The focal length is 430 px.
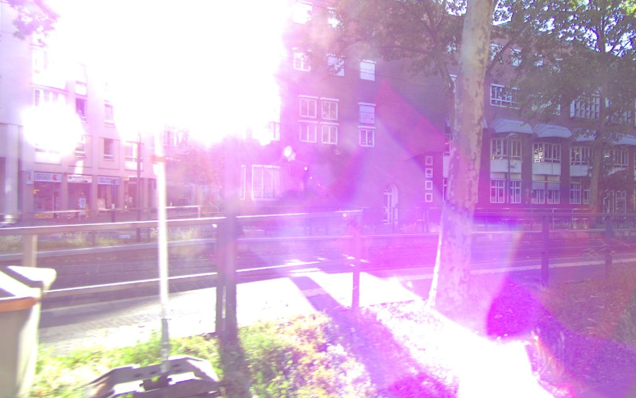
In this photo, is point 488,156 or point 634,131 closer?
point 488,156

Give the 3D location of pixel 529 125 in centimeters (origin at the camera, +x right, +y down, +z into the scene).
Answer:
(2078, -696, 4118)

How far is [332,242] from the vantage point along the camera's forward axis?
14.0 metres

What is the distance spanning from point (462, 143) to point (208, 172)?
44.8 metres

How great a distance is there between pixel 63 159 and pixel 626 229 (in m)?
37.1

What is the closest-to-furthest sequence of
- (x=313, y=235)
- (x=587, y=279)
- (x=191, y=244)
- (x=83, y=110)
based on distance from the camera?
1. (x=587, y=279)
2. (x=191, y=244)
3. (x=313, y=235)
4. (x=83, y=110)

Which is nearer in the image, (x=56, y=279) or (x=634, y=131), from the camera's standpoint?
(x=56, y=279)

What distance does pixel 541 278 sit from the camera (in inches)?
236

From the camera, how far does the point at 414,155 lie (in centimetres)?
3568

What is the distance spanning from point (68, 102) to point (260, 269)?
3151 cm

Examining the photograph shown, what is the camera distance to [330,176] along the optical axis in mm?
32429

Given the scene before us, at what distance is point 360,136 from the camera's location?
37463 mm

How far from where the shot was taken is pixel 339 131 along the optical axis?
108 feet

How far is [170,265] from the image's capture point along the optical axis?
31.7 feet

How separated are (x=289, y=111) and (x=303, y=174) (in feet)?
14.7

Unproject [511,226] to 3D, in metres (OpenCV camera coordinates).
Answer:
(8.92, 1.20, 19.35)

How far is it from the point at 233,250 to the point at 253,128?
3055 cm

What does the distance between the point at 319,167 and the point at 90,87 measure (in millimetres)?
19706

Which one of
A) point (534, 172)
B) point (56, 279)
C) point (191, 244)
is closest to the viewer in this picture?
point (56, 279)

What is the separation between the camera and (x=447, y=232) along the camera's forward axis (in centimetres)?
469

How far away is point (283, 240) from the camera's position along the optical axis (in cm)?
1326

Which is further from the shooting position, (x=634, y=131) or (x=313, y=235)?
(x=634, y=131)

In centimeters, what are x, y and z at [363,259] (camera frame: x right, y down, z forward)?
(114, 144, 1061)
